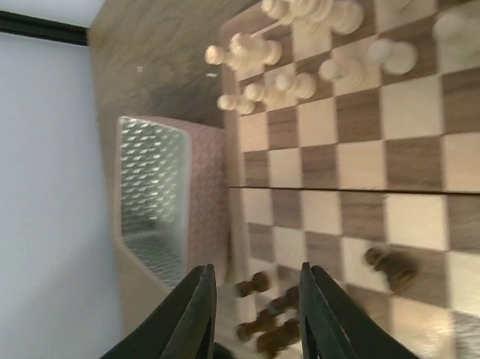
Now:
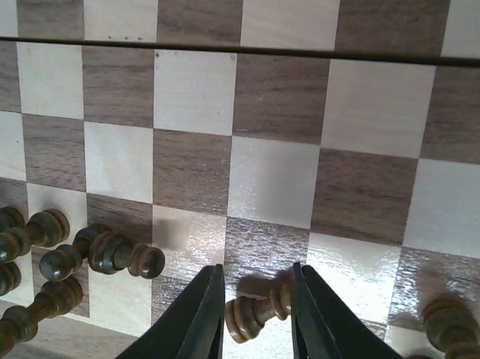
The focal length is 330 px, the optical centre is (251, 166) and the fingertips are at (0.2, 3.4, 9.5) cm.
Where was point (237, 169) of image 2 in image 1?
[456, 275]
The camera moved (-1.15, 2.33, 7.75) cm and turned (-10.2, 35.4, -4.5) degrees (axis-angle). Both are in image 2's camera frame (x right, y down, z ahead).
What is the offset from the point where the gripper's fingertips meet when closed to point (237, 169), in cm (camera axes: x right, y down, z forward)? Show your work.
Same point in image 1: (456, 275)
Lens distortion: small
Corrected for the turn = (456, 275) rotated by (10.2, -35.4, 4.5) degrees = (222, 206)
Disparity in y = 206 - 169 = 37 px
Pixels from centre = 206 - 166 = 40 px
Depth = (focal length * move down - pixels from centre * move ahead) / disparity = (330 * 2.33 - 40 * 7.75) / 37 = (768.9 - 310) / 37 = 458.9 / 37 = 12.4 cm
Right of the camera = (x - centre x) * depth / focal length = (237 - 251) * 12.4 / 330 = -0.5 cm
Down from the camera = (y - centre y) * depth / focal length = (169 - 166) * 12.4 / 330 = 0.1 cm
Offset = (right, down, depth) - fingertips = (-0.5, 0.1, 12.4) - (0.2, 3.4, 9.5) = (-0.7, -3.3, 2.9) cm
Between the fingers? no
